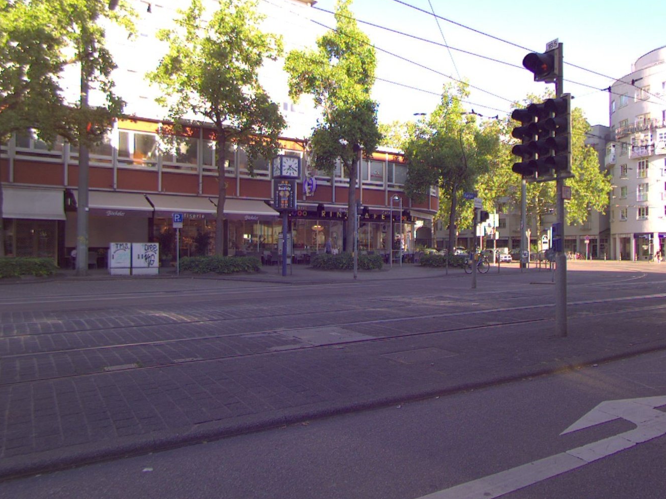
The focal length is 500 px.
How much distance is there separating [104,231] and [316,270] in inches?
482

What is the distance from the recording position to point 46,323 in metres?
8.11

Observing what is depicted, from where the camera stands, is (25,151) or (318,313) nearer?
(318,313)

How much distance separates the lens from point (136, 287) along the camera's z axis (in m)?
17.3

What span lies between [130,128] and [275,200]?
32.3ft

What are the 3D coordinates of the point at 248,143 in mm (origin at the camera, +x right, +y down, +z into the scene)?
(-4490, -5398, 26382)

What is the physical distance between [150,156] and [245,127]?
585 cm

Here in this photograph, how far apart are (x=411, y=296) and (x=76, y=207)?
16073mm

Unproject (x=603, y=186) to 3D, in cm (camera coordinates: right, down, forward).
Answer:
(3384, -767, 6164)

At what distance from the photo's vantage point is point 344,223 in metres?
29.3

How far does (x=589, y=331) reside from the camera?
765 cm

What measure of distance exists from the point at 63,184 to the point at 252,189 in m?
10.0

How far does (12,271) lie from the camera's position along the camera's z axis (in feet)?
62.4

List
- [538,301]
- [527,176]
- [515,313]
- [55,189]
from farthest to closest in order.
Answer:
[55,189], [538,301], [515,313], [527,176]

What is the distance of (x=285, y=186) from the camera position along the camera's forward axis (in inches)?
899

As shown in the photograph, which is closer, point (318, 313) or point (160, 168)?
point (318, 313)

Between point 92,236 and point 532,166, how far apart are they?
25592mm

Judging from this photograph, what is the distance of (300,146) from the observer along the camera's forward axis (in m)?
31.9

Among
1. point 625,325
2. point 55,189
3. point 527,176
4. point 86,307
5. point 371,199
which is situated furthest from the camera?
point 371,199

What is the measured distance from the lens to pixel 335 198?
33.6 m

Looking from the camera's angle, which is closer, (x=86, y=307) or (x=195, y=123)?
(x=86, y=307)

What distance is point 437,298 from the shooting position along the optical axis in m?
12.4

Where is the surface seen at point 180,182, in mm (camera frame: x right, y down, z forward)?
(-8532, -3635, 27952)
